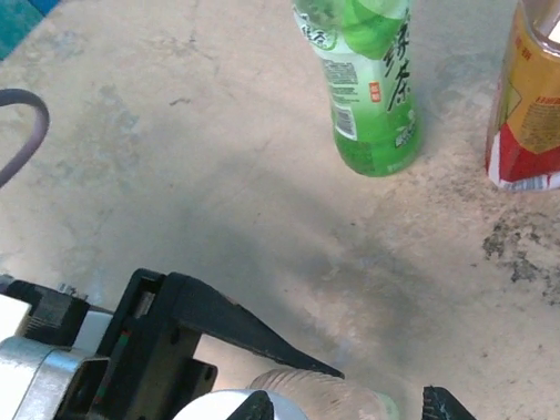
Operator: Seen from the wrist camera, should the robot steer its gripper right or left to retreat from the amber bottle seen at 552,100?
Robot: Left
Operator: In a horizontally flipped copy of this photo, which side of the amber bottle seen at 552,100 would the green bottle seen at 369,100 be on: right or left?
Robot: Right
